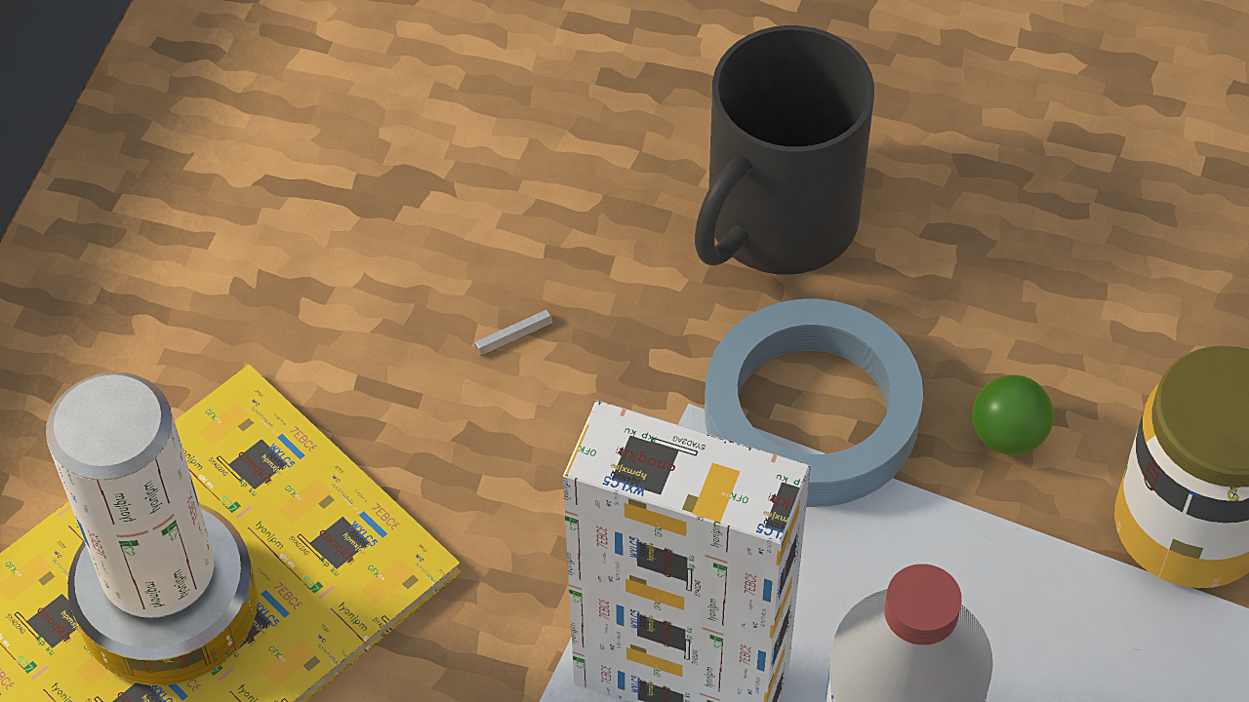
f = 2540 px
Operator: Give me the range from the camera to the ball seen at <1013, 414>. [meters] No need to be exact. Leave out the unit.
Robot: 1.2
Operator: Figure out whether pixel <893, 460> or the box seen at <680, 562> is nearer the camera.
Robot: box seen at <680, 562>
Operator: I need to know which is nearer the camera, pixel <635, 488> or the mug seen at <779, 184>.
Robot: pixel <635, 488>
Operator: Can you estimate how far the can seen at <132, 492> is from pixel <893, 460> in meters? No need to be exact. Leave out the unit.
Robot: 0.4
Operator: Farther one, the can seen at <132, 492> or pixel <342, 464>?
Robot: pixel <342, 464>
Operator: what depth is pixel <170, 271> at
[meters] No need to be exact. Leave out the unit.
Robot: 1.3
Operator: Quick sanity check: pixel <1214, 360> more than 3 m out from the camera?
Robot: no
